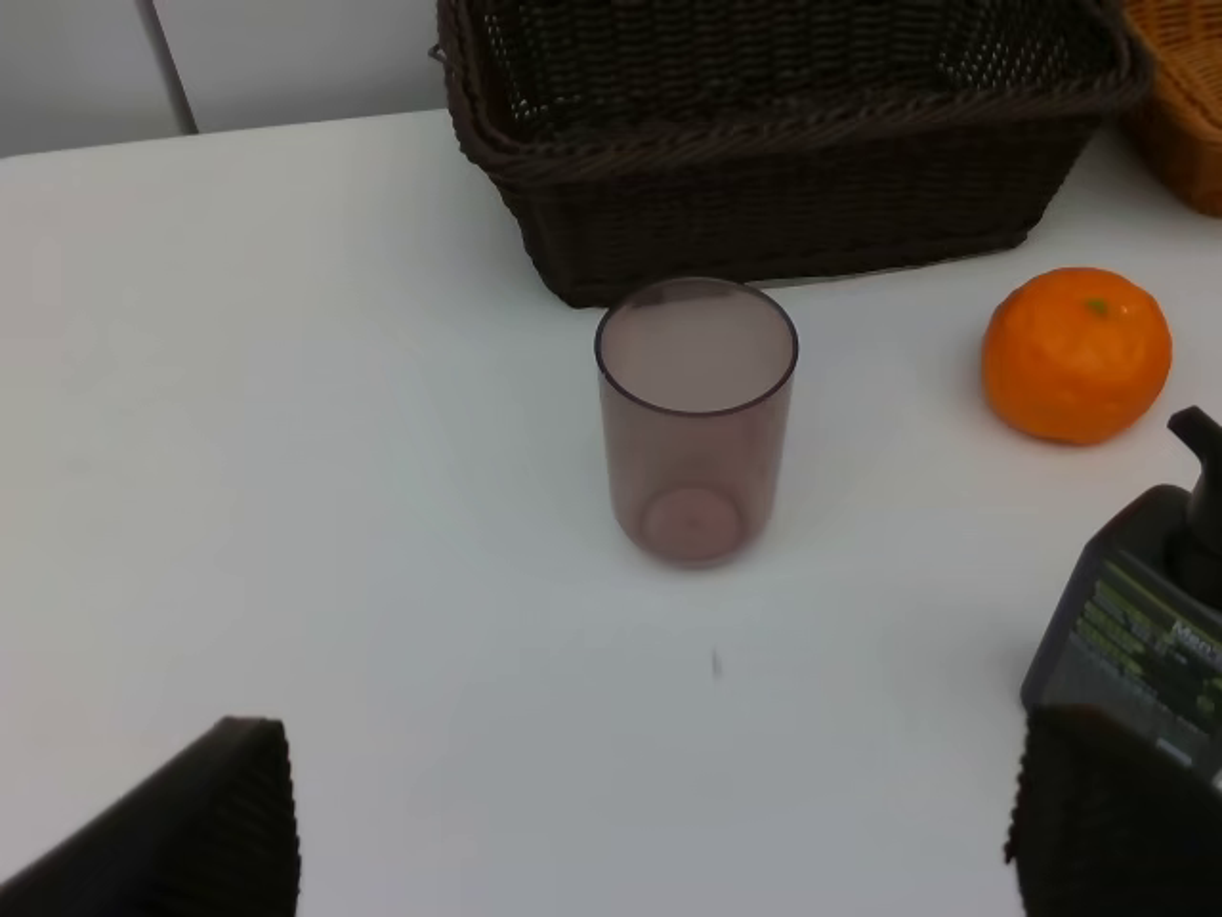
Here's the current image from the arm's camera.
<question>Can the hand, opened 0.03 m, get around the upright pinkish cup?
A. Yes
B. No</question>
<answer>B</answer>
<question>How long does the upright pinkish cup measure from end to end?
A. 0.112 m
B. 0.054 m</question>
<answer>A</answer>
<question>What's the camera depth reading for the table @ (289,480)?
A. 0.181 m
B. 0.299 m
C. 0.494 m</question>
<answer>C</answer>
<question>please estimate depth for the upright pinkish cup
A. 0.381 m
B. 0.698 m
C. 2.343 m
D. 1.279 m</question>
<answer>A</answer>
